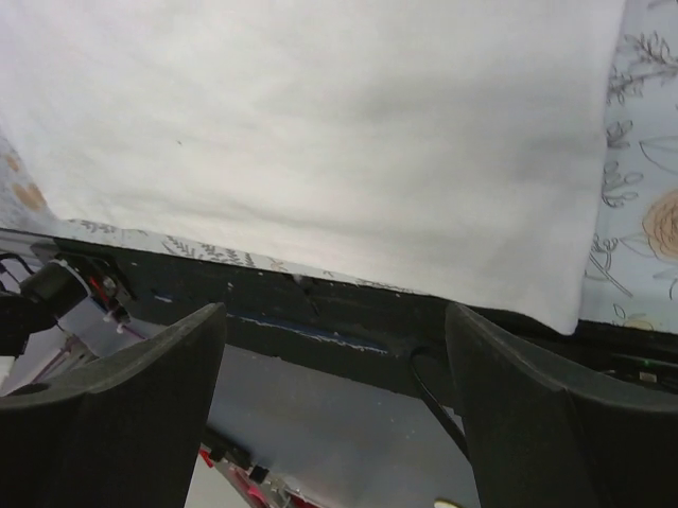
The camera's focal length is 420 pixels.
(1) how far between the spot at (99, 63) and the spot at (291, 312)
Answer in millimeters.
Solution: ~230 mm.
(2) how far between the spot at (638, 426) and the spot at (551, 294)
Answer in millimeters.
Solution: ~185 mm.
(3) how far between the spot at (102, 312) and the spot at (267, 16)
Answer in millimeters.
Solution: ~568 mm.
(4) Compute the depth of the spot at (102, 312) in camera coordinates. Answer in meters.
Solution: ~0.621 m.
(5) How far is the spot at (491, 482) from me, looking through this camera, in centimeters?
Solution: ~10.3 cm.
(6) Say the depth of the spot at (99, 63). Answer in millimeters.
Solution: ~275 mm.
